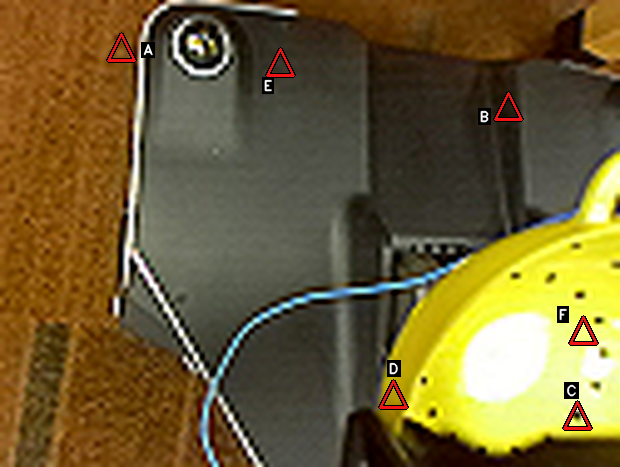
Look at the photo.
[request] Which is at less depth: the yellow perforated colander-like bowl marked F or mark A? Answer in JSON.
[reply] {"result": "yellow perforated colander-like bowl marked F"}
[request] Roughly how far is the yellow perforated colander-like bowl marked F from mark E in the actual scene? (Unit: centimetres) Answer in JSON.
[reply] {"result_cm": 39.2}
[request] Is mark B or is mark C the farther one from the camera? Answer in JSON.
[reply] {"result": "mark B"}
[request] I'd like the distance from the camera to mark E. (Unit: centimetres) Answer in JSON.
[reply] {"result_cm": 45.5}
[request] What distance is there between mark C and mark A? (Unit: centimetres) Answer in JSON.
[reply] {"result_cm": 73.4}
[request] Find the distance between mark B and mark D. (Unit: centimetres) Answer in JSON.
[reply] {"result_cm": 51.4}
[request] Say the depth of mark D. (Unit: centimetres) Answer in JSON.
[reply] {"result_cm": 13.5}
